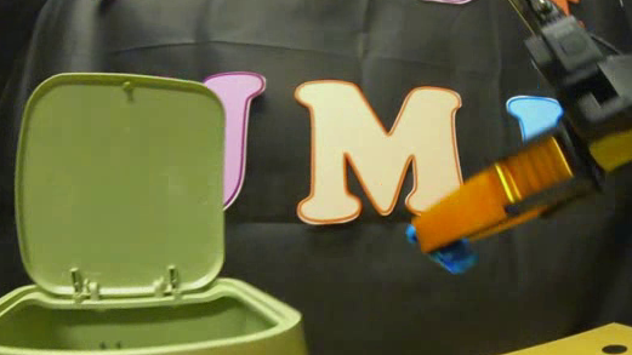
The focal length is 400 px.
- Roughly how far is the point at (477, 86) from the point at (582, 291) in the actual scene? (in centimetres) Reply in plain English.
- That's roughly 59.6 centimeters.
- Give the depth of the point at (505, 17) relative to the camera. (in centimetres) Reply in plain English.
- Depth: 81.8 centimeters.
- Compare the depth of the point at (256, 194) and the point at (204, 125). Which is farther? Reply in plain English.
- It's the point at (256, 194).
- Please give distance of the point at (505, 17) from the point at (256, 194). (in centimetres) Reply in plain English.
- Somewhere around 76.4 centimeters.
